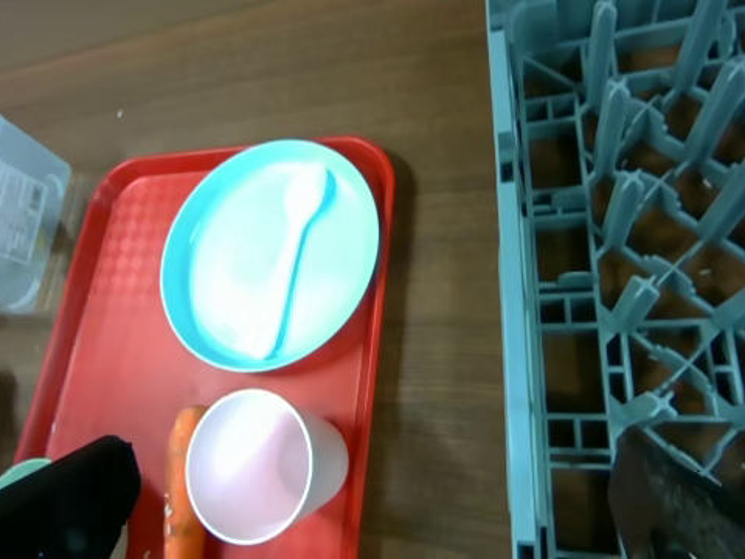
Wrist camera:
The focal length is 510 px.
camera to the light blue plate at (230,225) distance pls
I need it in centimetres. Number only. 41.6
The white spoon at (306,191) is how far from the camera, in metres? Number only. 0.395
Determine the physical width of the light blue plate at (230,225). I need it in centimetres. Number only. 18.5
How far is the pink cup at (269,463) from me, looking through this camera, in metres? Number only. 0.329
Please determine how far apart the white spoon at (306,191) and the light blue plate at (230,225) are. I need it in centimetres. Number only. 7.3
